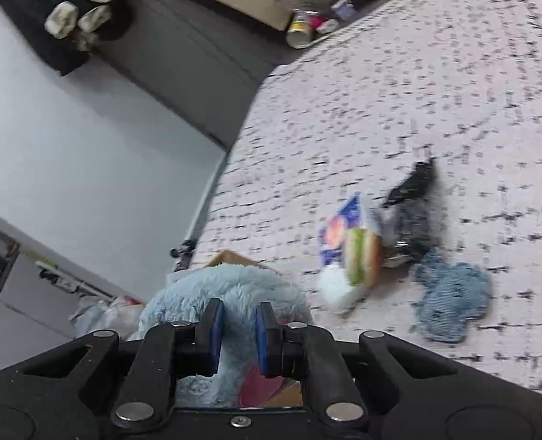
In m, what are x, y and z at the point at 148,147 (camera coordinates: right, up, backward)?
(-0.566, 0.341, -1.578)

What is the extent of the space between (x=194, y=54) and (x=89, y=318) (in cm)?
126.4

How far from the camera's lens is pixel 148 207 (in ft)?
5.015

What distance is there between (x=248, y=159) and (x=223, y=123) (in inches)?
45.65

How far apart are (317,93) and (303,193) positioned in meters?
0.224

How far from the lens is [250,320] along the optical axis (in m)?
0.135

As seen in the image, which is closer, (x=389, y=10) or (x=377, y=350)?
(x=377, y=350)

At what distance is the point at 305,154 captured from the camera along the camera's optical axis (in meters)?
0.501

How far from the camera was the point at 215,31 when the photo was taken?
1252mm

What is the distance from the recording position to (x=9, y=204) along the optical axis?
3.629 ft

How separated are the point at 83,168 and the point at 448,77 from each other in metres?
1.402

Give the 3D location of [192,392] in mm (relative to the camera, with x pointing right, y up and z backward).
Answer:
(-30, -67, -126)

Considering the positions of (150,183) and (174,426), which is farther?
(150,183)

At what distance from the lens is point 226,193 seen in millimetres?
634

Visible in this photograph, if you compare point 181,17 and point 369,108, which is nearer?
point 369,108

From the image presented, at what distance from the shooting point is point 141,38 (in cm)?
132.8

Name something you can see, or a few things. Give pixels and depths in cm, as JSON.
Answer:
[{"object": "small blue knitted toy", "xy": [452, 301], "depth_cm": 22.2}, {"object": "round green-and-white soft toy", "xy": [362, 254], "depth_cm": 27.0}]

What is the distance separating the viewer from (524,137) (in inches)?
9.46
